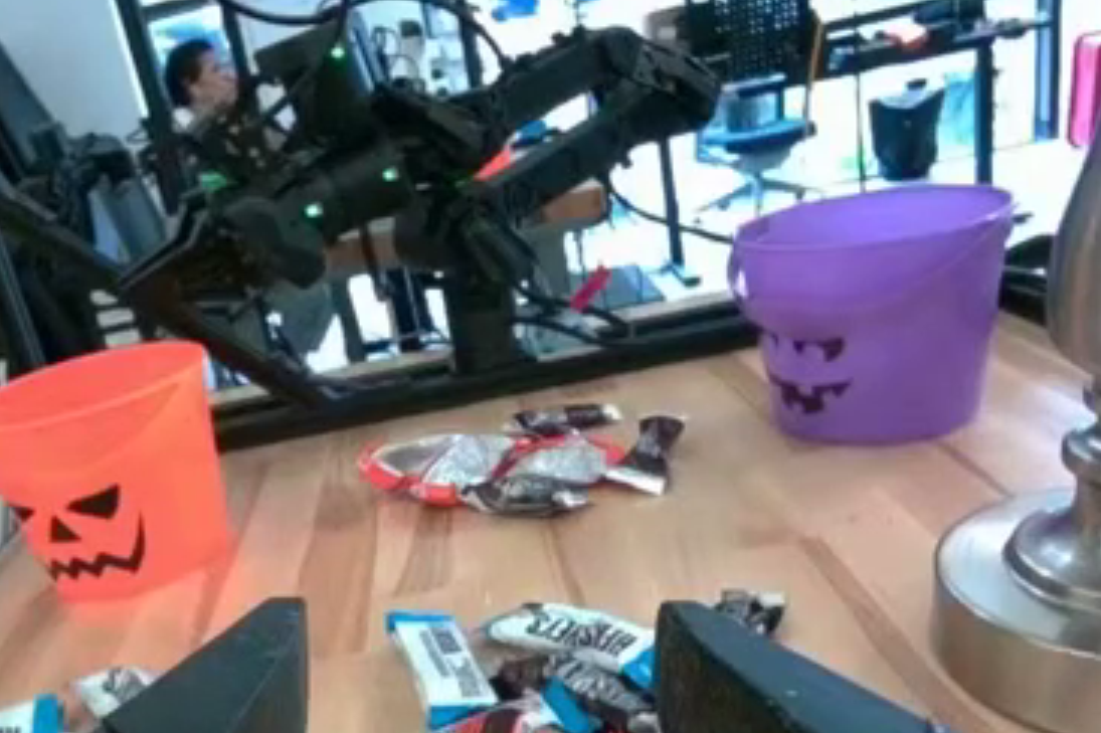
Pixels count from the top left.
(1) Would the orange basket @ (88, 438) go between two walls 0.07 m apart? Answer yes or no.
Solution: No.
